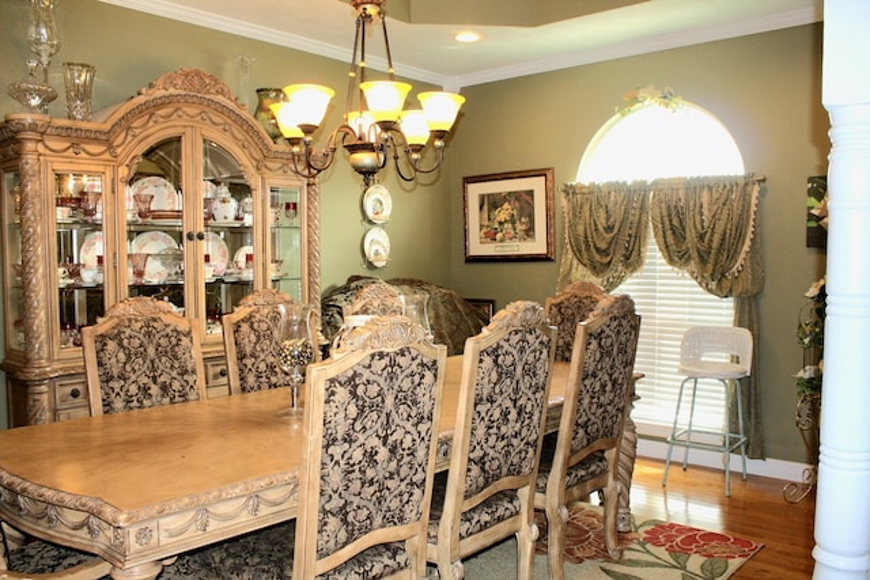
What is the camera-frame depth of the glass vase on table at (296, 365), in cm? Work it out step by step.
Edges: (290, 304), (296, 415)
True size across the view ≈ 38.7 cm
Apparent size = √((296 − 290)² + (415 − 304)²) = 111 px
Focal length ≈ 750 px
Depth = focal length × true size ÷ apparent size = 750 × 38.7 ÷ 111 = 261.5 cm
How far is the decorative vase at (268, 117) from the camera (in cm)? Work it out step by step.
Edges: (277, 87), (273, 141)
True size across the view ≈ 31.3 cm
Apparent size = √((277 − 273)² + (141 − 87)²) = 54 px
Depth = focal length × true size ÷ apparent size = 750 × 31.3 ÷ 54 = 434.7 cm
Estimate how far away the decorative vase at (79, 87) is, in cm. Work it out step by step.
Edges: (79, 62), (79, 120)
True size across the view ≈ 26.9 cm
Apparent size = 120 − 62 = 58 px
Depth = focal length × true size ÷ apparent size = 750 × 26.9 ÷ 58 = 347.8 cm
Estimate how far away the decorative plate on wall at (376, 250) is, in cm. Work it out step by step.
Edges: (376, 226), (376, 268)
True size across the view ≈ 30.3 cm
Apparent size = 268 − 226 = 42 px
Depth = focal length × true size ÷ apparent size = 750 × 30.3 ÷ 42 = 541.1 cm
